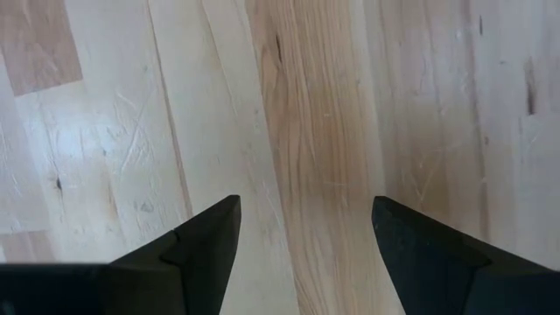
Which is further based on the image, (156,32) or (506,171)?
(156,32)

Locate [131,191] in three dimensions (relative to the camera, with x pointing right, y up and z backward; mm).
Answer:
(-74, -16, -139)

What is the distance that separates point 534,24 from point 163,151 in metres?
0.15

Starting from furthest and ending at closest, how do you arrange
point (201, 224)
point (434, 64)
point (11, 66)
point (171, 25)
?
point (11, 66) → point (171, 25) → point (434, 64) → point (201, 224)

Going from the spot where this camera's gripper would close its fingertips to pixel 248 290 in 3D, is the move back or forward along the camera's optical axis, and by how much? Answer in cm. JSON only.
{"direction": "forward", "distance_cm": 2.4}

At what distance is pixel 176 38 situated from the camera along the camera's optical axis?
12.1cm

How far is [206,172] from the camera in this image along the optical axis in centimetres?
12.8

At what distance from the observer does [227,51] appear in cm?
11.6

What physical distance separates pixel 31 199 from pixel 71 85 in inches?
2.84

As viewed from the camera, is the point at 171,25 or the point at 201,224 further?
the point at 171,25

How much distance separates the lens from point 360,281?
0.392 feet

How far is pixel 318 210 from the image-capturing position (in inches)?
4.67

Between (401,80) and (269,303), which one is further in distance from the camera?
(269,303)

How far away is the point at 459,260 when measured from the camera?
6.1 centimetres

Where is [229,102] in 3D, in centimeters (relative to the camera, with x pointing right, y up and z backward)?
(-2.2, 2.3, -12.0)

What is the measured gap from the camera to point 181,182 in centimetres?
13.2

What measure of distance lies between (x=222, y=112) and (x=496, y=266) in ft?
0.34

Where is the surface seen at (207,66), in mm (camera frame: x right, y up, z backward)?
(-31, 38, -119)

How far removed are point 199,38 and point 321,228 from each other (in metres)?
0.10

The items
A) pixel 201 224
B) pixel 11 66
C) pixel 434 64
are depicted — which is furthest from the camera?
pixel 11 66

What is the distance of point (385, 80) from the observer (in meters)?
0.10

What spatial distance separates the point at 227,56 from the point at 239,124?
0.03m

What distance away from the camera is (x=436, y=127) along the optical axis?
0.338ft

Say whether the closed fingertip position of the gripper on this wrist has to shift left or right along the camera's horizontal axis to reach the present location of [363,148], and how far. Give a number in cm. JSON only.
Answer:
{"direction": "right", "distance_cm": 2.1}

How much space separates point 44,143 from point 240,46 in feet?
0.39

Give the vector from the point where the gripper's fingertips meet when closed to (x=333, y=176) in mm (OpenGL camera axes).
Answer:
(10, 11, -6)

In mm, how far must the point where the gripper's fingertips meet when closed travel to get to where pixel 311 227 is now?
16
